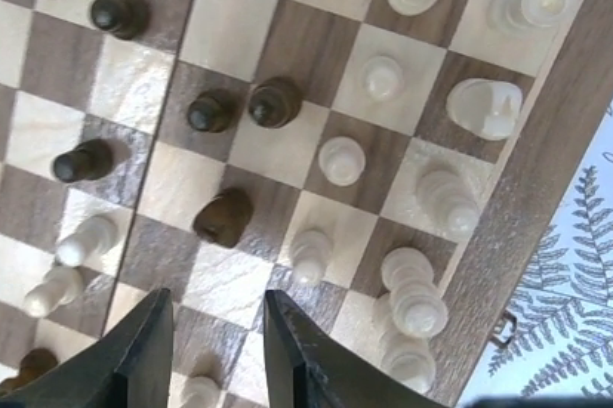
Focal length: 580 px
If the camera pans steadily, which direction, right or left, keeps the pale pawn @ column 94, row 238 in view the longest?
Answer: Left.
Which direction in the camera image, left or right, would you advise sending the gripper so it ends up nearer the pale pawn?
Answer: Left.
